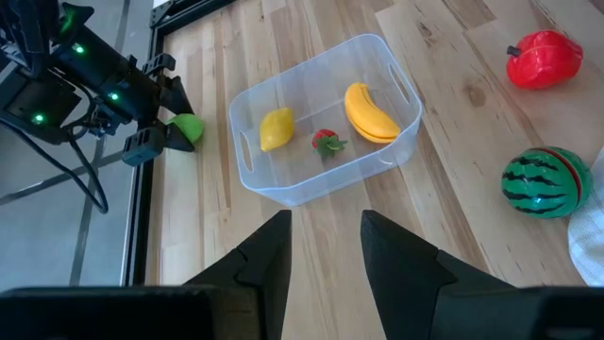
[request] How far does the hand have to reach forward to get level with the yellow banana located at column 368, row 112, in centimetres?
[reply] Looks like 25.0 centimetres.
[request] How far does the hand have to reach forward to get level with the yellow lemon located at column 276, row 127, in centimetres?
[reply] Looks like 29.8 centimetres.
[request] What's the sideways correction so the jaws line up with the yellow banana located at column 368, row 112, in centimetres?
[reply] From here, 6.1 centimetres to the right.
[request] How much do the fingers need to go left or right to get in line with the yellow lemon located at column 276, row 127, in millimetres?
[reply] About 48 millimetres to the left.
